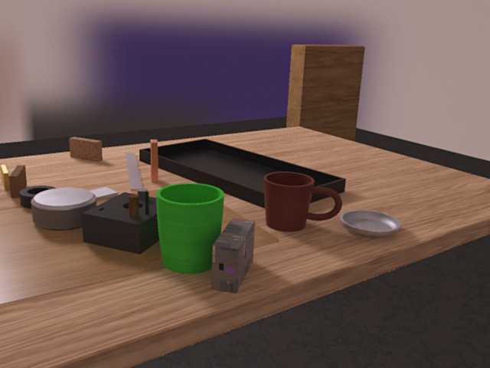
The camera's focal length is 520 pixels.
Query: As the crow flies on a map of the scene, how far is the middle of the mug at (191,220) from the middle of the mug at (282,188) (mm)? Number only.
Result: 182
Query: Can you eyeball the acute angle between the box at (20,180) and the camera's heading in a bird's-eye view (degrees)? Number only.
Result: 13
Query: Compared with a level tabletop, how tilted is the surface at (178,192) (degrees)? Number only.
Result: 89
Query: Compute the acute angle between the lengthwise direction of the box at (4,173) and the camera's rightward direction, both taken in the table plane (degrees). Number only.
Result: 61
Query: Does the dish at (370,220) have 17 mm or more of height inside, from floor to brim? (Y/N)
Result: N
